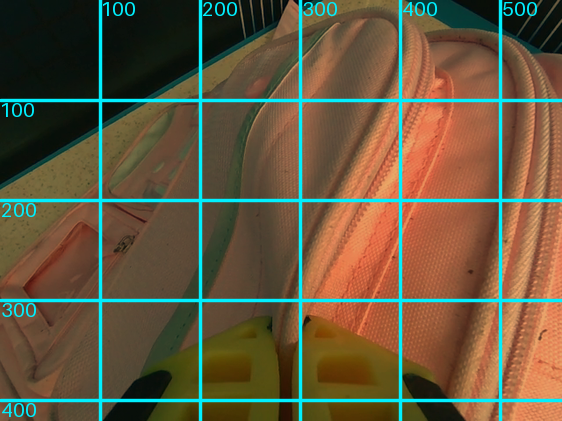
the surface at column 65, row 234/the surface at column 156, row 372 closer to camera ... The surface at column 156, row 372
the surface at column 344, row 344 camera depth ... 73 mm
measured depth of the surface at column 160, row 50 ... 441 mm
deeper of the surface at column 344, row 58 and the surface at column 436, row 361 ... The surface at column 344, row 58
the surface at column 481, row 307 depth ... 90 mm
